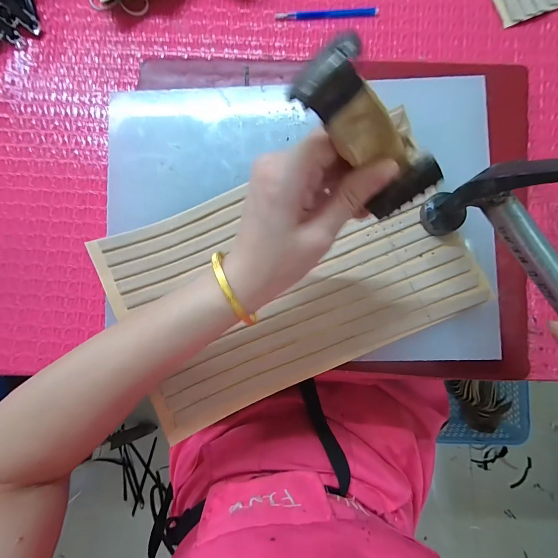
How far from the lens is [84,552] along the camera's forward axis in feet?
3.372

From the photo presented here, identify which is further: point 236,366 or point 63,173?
point 63,173

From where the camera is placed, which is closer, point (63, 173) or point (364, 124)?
point (364, 124)

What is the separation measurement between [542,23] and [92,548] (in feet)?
5.797

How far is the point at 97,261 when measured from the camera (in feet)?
0.795

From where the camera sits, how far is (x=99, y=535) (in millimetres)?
1064

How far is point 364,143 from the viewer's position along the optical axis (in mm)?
132

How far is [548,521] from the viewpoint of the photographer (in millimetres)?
939

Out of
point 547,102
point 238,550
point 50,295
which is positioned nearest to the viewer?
point 238,550

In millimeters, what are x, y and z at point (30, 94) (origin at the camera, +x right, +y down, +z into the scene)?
(-283, -210, 327)

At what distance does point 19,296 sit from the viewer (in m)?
0.506

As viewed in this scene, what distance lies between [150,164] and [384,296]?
25.0 cm

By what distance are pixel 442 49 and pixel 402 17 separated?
0.184ft

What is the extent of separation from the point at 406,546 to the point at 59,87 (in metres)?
0.542

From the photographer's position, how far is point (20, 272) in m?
0.502

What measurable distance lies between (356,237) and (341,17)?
258mm

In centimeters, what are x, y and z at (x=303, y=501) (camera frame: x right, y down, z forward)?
(2.0, 18.3, 23.2)

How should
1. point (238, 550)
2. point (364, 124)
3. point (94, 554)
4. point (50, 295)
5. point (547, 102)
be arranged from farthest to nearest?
point (94, 554)
point (50, 295)
point (547, 102)
point (238, 550)
point (364, 124)

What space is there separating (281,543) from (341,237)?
229 millimetres

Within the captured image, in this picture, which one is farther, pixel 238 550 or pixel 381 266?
pixel 381 266

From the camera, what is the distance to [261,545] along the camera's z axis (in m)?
0.179

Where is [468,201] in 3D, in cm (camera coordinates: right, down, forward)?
(13.1, -5.3, 19.5)

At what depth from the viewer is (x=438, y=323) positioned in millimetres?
250
